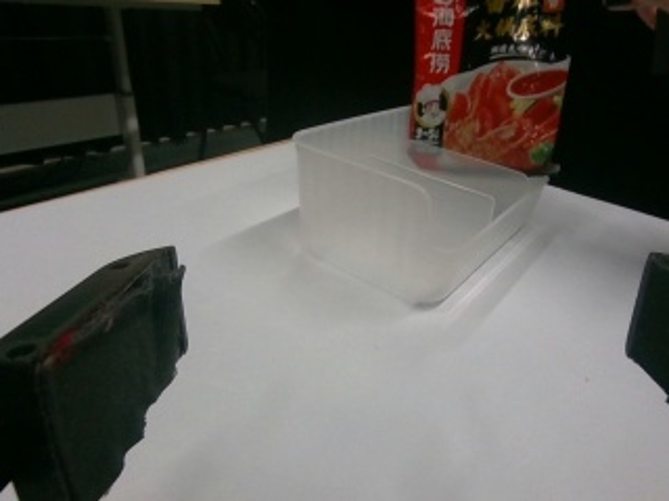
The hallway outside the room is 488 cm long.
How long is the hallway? 488 cm
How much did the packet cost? I can't tell its price from the photo.
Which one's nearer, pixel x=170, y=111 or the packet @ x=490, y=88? The packet @ x=490, y=88 is nearer.
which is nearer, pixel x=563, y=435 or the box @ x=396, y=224 Should be pixel x=563, y=435.
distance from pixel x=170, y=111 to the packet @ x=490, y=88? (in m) Around 2.28 meters, point to point.
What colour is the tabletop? The tabletop is white.
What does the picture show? A gripper's two dark jaws are open over a white table that holds a clear plastic container, with a printed food packet behind it.
